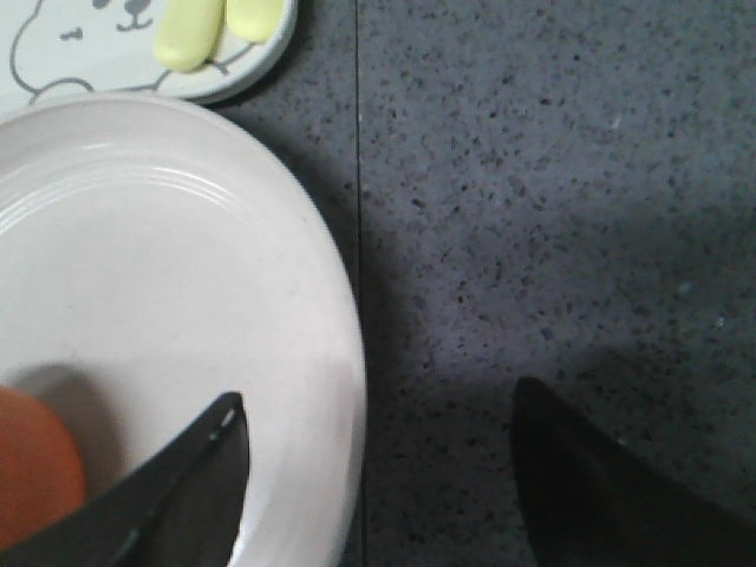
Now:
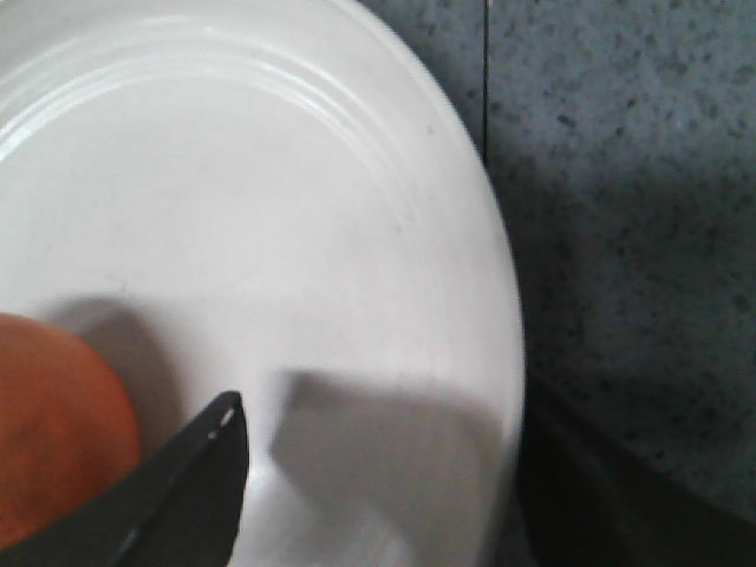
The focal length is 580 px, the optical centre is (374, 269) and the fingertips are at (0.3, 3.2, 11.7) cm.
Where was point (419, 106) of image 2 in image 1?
[294, 204]
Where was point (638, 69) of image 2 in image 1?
[468, 163]
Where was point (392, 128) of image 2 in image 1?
[280, 217]
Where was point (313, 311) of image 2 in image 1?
[226, 362]
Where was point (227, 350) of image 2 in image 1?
[157, 400]
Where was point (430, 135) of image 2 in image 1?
[305, 222]
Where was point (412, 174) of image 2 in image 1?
[298, 250]
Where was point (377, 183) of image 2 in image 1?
[274, 258]
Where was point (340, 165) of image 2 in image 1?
[247, 246]
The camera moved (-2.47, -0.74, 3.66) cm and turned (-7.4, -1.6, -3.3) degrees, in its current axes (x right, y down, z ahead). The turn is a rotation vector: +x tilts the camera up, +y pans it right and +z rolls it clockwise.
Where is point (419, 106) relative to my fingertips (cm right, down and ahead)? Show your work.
Same point in image 1: (294, 204)
Lens distortion: small
Without the rotation = (294, 204) rotated by (7.4, 1.6, 3.3) degrees = (315, 123)
Disparity in x = 315 - 419 = -104 px
Pixels from centre = 315 - 374 = -59 px
Depth = (focal length * move right - pixels from centre * move ahead) / disparity = (580 * (-2.47) - (-59) * 3.66) / (-104) = (-1432.6 - (-215.94)) / (-104) = -1216.66 / (-104) = 11.7 cm
Right of the camera = (x - centre x) * depth / focal length = (419 - 374) * 11.7 / 580 = 0.9 cm
Down from the camera = (y - centre y) * depth / focal length = (106 - 269) * 11.7 / 580 = -3.3 cm
From the fingertips = (right, down, depth) - fingertips = (0.9, -3.3, 11.7) - (0.3, 3.2, 11.7) = (0.6, -6.5, 0.0) cm
Would the fingertips close on that exact spot? no
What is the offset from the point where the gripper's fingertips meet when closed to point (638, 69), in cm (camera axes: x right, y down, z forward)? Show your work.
Same point in image 1: (468, 163)
Lens distortion: small
Without the rotation = (468, 163) rotated by (7.4, 1.6, 3.3) degrees = (496, 89)
Disparity in x = 496 - 638 = -142 px
Pixels from centre = 496 - 374 = 122 px
Depth = (focal length * move right - pixels from centre * move ahead) / disparity = (580 * (-2.47) - 122 * 3.66) / (-142) = (-1432.6 - 446.52) / (-142) = -1879.12 / (-142) = 13.2 cm
Right of the camera = (x - centre x) * depth / focal length = (638 - 374) * 13.2 / 580 = 6.0 cm
Down from the camera = (y - centre y) * depth / focal length = (69 - 269) * 13.2 / 580 = -4.6 cm
From the fingertips = (right, down, depth) - fingertips = (6.0, -4.6, 13.2) - (0.3, 3.2, 11.7) = (5.7, -7.8, 1.5) cm
Would the fingertips close on that exact spot? no
